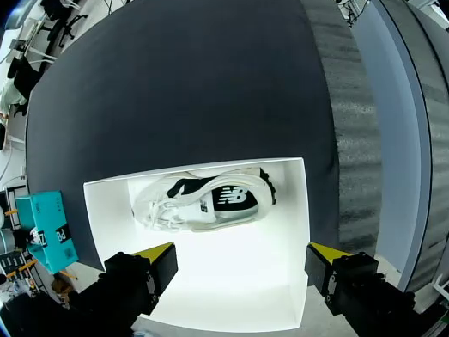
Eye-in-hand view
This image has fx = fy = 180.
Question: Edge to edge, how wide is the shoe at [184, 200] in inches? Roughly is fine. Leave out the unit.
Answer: 4

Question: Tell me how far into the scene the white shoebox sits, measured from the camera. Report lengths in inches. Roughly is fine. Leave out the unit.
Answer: 15

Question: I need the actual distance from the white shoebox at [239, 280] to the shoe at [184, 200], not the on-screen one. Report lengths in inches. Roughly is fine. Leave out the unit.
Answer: 9

